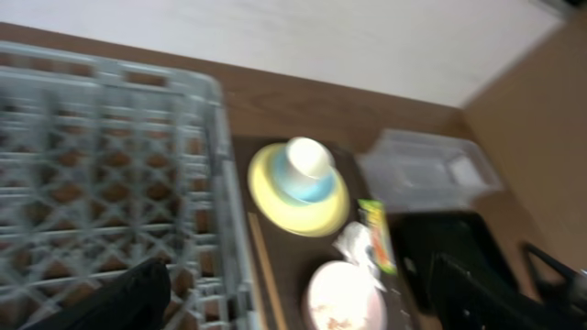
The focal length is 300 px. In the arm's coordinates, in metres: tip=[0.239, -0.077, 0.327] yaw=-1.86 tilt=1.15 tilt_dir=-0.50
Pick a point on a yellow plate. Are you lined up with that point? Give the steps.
Yellow plate: pixel (310, 220)
Where the gripper would land if lowered straight down: below the picture
Offset right in the picture ≈ 0.182 m
Offset up in the picture ≈ 0.204 m
Picture right, in the arm's axes = (cos(yaw), sin(yaw)) = (cos(-1.86), sin(-1.86)) = (-0.285, -0.958)
Picture up, in the arm's axes = (-sin(yaw), cos(yaw)) = (0.958, -0.285)
Move = offset right · picture right + offset up · picture up = 0.182 · (-0.285, -0.958) + 0.204 · (0.958, -0.285) = (0.144, -0.232) m
Goal = tip + move = (0.239, -0.077) + (0.144, -0.232) = (0.383, -0.309) m
Length of the move = √(0.144² + (-0.232)²) = 0.273 m
Lined up (within 0.02 m)? 0.273 ≥ 0.02, so no
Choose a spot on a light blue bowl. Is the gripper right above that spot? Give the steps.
Light blue bowl: pixel (313, 195)
Where the gripper would land if lowered straight down: below the picture
Offset right in the picture ≈ 0.168 m
Offset up in the picture ≈ 0.229 m
Picture right, in the arm's axes = (cos(yaw), sin(yaw)) = (cos(-1.86), sin(-1.86)) = (-0.285, -0.958)
Picture up, in the arm's axes = (-sin(yaw), cos(yaw)) = (0.958, -0.285)
Move = offset right · picture right + offset up · picture up = 0.168 · (-0.285, -0.958) + 0.229 · (0.958, -0.285) = (0.172, -0.226) m
Goal = tip + move = (0.239, -0.077) + (0.172, -0.226) = (0.411, -0.303) m
Length of the move = √(0.172² + (-0.226)²) = 0.284 m
Lined up (within 0.02 m)? 0.284 ≥ 0.02, so no
